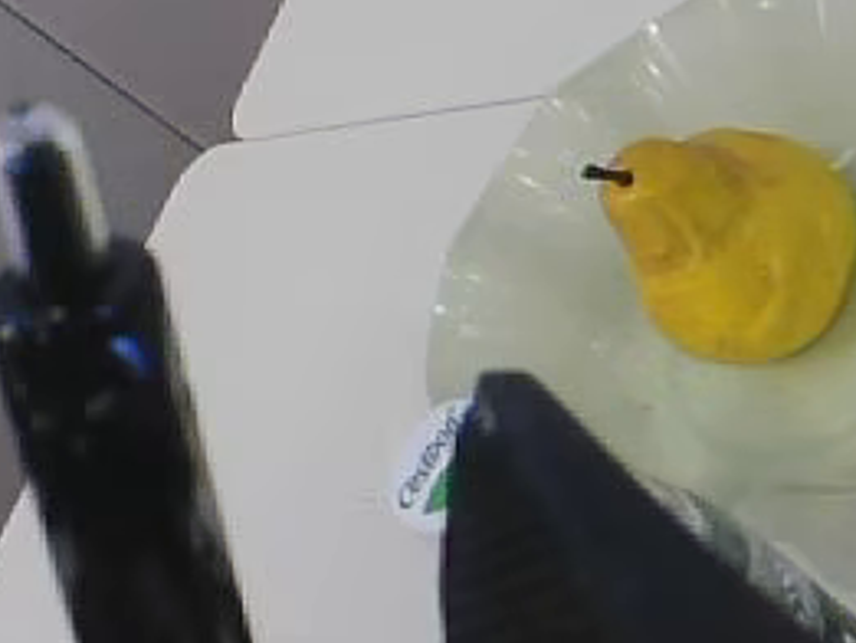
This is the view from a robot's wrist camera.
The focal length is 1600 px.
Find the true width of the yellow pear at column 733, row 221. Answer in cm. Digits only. 7
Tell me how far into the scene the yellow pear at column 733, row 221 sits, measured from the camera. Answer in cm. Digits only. 49
